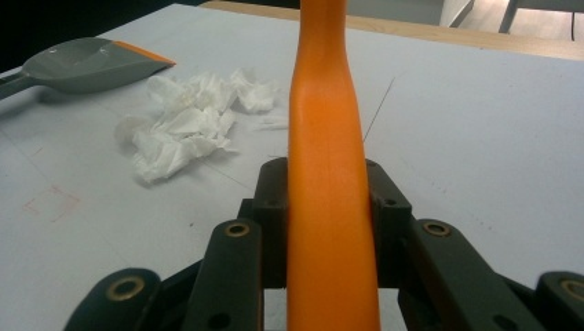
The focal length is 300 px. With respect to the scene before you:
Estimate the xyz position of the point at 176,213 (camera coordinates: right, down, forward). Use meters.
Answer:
(-0.084, 0.035, 0.220)

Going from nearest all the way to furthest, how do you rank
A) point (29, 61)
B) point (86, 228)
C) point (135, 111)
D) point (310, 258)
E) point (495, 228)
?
1. point (310, 258)
2. point (495, 228)
3. point (86, 228)
4. point (135, 111)
5. point (29, 61)

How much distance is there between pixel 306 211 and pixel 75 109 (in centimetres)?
38.7

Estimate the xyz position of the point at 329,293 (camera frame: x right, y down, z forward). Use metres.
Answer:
(0.009, 0.030, 0.069)

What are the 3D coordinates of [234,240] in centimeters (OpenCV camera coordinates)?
(-1.3, 1.7, 6.7)

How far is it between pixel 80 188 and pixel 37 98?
8.79 inches

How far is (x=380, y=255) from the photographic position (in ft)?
0.252

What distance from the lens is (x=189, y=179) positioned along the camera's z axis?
243 mm

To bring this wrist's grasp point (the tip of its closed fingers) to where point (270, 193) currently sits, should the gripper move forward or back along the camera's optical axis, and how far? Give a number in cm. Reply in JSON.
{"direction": "back", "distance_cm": 3.0}

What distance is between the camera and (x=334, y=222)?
77 millimetres

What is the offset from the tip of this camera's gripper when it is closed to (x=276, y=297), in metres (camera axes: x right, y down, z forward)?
(-0.018, 0.069, 0.058)

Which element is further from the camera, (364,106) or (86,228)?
(364,106)

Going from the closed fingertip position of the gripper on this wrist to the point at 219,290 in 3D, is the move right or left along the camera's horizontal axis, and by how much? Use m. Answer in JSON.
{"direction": "left", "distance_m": 0.022}

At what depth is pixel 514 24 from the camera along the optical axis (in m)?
1.737

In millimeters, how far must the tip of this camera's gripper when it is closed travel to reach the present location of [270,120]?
182

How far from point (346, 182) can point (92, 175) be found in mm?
261

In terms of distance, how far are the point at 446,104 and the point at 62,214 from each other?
13.37 inches

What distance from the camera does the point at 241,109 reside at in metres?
0.300

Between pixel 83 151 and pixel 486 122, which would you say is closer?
pixel 486 122

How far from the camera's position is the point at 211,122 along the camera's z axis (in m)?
0.265

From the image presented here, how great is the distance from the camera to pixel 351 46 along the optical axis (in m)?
0.385

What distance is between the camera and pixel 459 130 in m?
0.249

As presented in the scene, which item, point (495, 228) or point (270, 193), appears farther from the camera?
point (495, 228)

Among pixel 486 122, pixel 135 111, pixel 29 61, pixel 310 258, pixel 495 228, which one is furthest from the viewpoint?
pixel 29 61

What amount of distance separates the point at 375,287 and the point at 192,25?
1.819ft

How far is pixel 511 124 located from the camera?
0.807 ft

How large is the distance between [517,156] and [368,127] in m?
0.112
